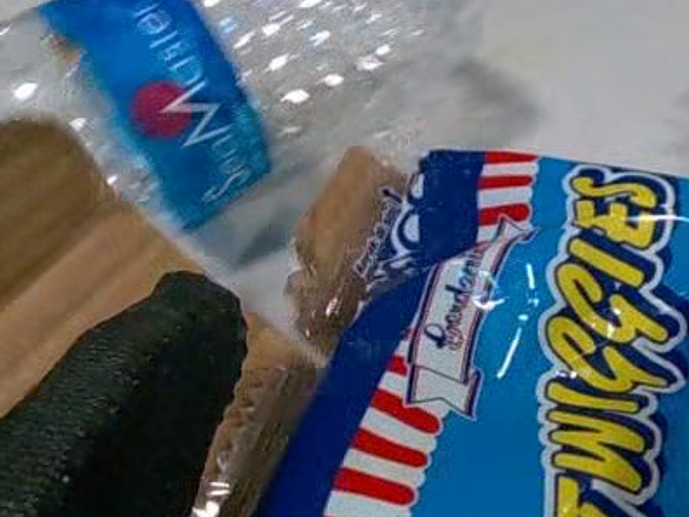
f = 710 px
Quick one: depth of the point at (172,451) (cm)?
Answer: The depth is 8 cm.
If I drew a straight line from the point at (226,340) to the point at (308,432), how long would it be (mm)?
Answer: Approximately 16 mm.
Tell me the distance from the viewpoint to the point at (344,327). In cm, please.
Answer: Looks like 12 cm.
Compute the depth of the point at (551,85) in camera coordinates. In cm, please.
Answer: It's roughly 20 cm from the lens.
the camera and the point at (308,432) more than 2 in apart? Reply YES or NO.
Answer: YES
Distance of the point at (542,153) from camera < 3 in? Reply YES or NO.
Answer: NO
